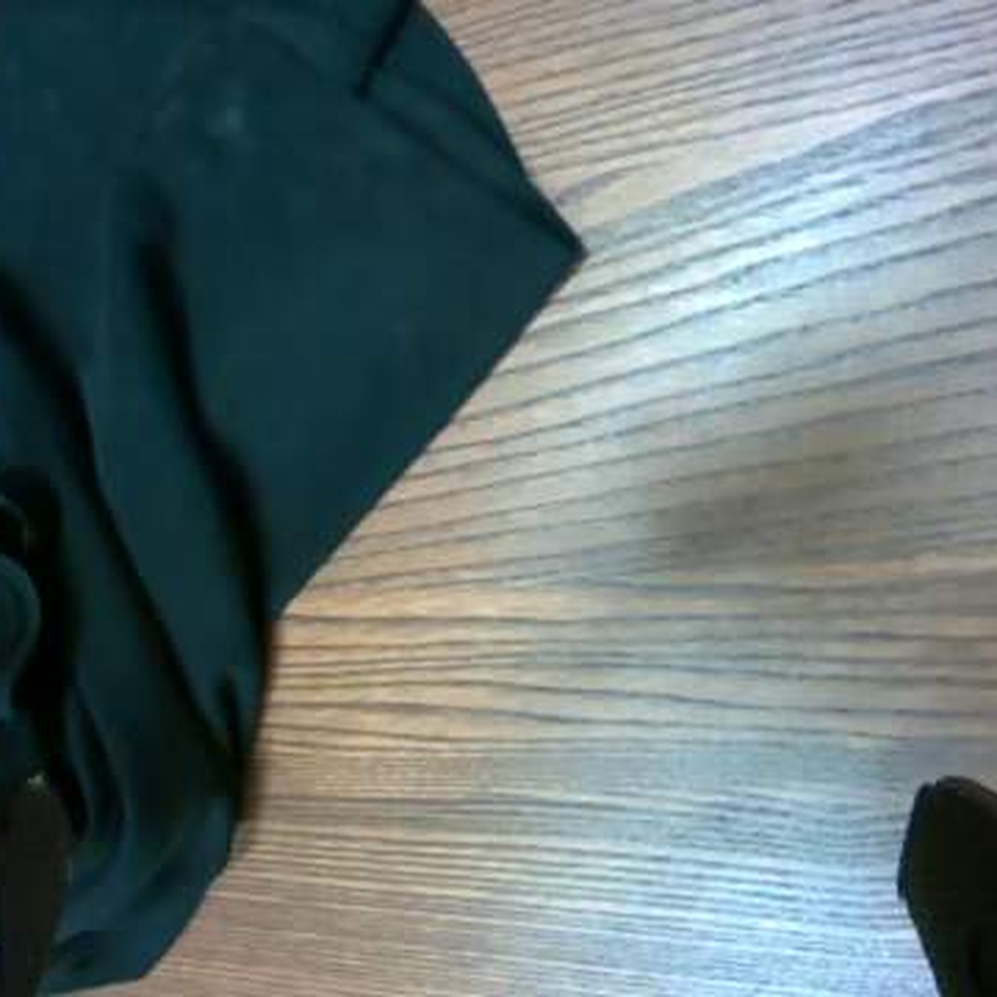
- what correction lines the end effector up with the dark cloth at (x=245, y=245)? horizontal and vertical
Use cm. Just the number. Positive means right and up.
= (-7.8, 2.5)
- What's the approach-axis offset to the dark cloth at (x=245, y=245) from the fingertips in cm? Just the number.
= 22.3
